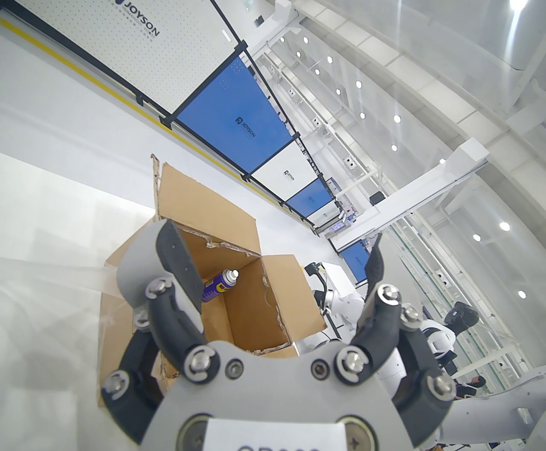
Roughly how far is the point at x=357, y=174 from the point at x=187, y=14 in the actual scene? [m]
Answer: 7.82 m.
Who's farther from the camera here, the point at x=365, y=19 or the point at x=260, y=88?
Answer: The point at x=365, y=19.
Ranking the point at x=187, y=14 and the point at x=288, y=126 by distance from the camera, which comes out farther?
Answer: The point at x=288, y=126.
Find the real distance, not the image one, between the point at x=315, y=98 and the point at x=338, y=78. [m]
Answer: 1.20 m.
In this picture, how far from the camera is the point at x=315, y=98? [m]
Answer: 8.75 m.
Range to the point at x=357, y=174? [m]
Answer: 8.26 m.
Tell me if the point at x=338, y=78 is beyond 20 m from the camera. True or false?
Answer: False.
